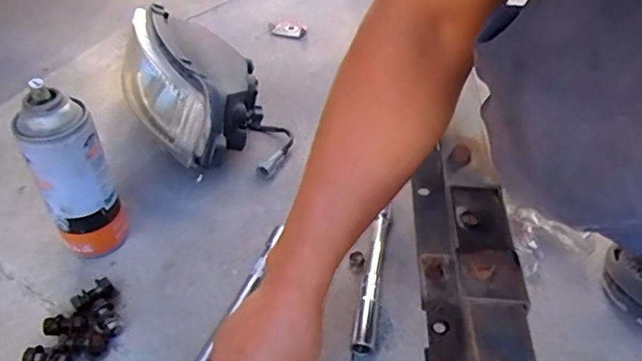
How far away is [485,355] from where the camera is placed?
0.29 metres

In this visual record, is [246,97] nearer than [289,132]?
Yes

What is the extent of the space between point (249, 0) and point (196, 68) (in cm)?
45.5

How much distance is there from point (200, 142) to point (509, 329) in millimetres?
399

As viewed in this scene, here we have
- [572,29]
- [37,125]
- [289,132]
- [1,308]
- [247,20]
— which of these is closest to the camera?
[572,29]

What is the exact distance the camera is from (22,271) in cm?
53.5

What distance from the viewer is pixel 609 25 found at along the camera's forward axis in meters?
0.19

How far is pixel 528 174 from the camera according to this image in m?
0.23

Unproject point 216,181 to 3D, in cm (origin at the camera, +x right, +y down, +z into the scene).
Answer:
(-12.4, 0.2, 63.4)

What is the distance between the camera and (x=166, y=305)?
516mm

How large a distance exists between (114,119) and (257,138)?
0.20 metres

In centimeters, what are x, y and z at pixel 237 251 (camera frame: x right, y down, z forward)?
(-8.7, 7.4, 56.1)

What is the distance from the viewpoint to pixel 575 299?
1.739 feet

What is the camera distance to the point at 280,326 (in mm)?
385

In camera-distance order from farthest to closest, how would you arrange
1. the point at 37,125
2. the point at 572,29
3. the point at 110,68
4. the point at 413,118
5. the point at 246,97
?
the point at 110,68
the point at 246,97
the point at 37,125
the point at 413,118
the point at 572,29

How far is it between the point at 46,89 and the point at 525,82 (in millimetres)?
392

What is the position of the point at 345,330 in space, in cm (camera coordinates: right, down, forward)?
(2.3, 14.0, 50.3)

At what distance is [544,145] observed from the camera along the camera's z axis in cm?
21.6

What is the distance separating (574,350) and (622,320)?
63 mm

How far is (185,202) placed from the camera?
607 mm

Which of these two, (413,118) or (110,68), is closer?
(413,118)

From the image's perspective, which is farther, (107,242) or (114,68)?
(114,68)

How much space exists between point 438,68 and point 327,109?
0.08 meters
